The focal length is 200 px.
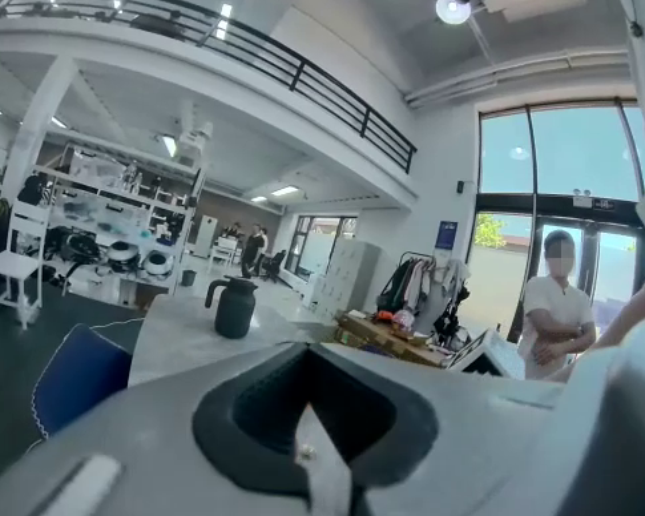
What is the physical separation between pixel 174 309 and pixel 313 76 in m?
3.136

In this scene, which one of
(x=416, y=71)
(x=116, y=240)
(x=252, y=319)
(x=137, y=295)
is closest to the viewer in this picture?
(x=252, y=319)

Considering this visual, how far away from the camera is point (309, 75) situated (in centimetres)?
212.7

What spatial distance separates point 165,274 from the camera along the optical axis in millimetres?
1698

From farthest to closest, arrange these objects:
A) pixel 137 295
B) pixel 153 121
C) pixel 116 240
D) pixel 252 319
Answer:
pixel 153 121
pixel 137 295
pixel 116 240
pixel 252 319

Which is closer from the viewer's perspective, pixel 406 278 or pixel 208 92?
pixel 208 92

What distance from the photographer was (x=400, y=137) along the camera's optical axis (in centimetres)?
318.7

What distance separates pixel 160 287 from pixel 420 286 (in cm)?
329.2

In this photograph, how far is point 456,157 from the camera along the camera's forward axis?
2.902 metres

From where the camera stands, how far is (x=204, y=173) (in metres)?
1.702

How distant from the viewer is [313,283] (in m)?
4.661

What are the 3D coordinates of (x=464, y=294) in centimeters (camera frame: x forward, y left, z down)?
(235.6, -185.3, 49.1)

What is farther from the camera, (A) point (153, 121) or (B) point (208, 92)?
(A) point (153, 121)

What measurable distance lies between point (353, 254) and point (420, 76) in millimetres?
4162

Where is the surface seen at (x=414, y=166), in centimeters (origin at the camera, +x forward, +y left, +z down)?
(352.0, -179.6, -172.9)

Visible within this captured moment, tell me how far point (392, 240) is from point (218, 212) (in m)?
4.805

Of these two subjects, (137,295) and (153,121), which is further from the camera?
(153,121)

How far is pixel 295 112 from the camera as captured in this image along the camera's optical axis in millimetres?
1941

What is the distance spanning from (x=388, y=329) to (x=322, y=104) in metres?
3.069

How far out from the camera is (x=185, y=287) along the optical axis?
3.161 m

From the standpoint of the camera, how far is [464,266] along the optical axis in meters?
2.411

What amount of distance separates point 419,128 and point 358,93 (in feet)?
5.319

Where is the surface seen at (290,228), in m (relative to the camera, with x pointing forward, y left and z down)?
(5.731, 0.922, -0.868)
